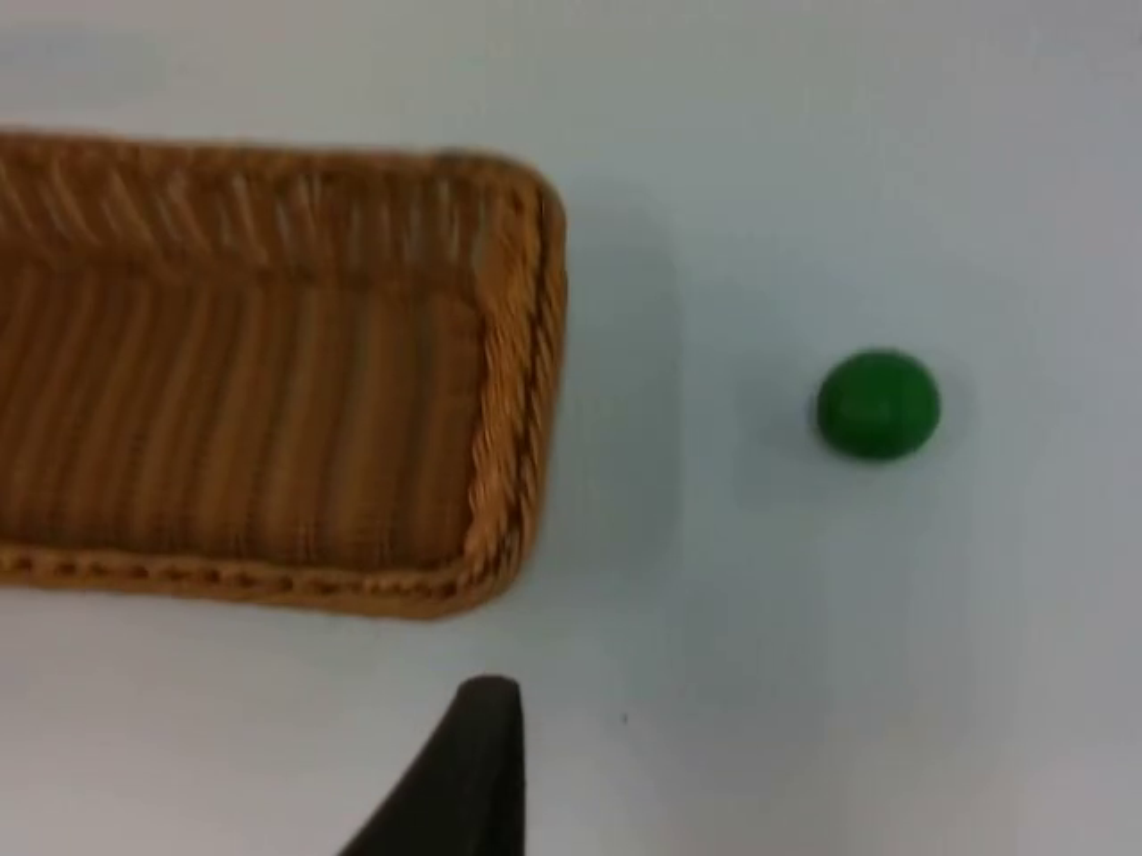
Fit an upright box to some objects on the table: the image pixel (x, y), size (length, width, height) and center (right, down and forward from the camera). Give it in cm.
1. green ball: [880, 403]; [4.0, 3.7, 4.0]; [11.2, -0.2, 40.7] cm

